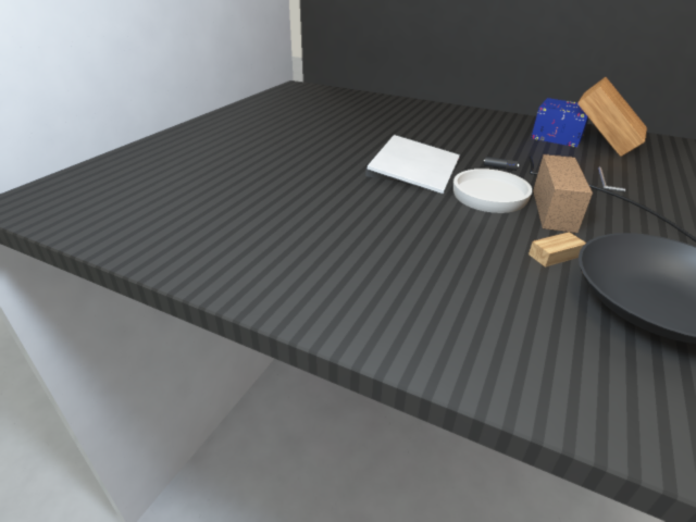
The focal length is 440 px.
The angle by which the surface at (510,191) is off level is 1°.
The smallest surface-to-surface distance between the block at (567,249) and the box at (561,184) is 3.2 cm.
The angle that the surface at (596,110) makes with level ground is 90°.
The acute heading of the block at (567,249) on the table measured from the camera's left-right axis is 23°.
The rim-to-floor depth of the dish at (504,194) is 1.3 cm.
